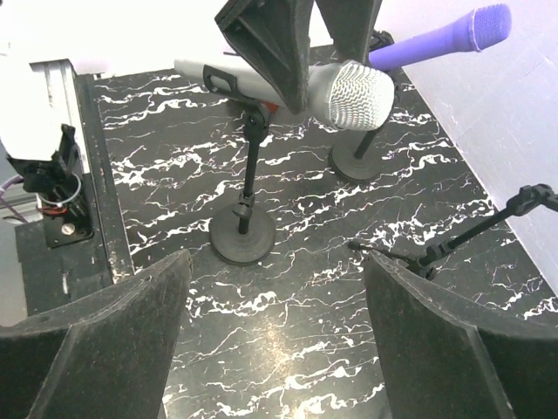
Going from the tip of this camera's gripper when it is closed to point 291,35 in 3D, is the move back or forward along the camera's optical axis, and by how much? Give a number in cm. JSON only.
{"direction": "forward", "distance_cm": 6.0}

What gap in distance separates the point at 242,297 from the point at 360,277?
0.206 metres

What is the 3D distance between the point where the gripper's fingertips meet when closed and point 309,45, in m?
0.147

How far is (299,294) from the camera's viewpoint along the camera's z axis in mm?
566

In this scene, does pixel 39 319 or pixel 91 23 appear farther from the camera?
pixel 91 23

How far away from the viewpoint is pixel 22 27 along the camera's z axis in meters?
0.623

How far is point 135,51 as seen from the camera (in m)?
0.742

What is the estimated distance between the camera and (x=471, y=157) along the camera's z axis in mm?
739

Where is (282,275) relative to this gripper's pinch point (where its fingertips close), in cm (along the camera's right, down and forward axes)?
(0.7, 8.5, 42.7)

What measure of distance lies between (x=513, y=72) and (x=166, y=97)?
0.665 m

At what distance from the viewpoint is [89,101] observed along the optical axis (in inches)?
26.70

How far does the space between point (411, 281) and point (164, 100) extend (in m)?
0.703

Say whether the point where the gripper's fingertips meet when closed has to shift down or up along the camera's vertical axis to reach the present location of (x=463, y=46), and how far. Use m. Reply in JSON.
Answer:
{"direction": "up", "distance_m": 0.225}

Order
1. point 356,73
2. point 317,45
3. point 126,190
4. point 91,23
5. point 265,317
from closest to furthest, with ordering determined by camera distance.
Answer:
1. point 356,73
2. point 265,317
3. point 126,190
4. point 91,23
5. point 317,45

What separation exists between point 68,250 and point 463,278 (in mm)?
683

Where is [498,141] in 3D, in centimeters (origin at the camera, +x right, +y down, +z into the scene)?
(43.5, -14.1, 67.2)

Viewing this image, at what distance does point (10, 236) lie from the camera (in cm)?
54.0

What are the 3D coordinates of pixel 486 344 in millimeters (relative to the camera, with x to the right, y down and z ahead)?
(37, 24, 61)

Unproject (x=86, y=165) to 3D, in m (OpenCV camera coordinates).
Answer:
(-0.352, -0.087, 0.619)

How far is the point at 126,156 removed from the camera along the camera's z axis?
63.3 centimetres

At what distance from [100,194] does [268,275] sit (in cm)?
33.0

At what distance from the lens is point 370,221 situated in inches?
25.42

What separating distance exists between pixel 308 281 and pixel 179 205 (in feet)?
0.857

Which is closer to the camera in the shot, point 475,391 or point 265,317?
point 475,391

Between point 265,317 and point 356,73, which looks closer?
point 356,73

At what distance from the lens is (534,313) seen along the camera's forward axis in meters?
0.612

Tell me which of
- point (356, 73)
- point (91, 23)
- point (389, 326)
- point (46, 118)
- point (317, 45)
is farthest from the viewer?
point (317, 45)
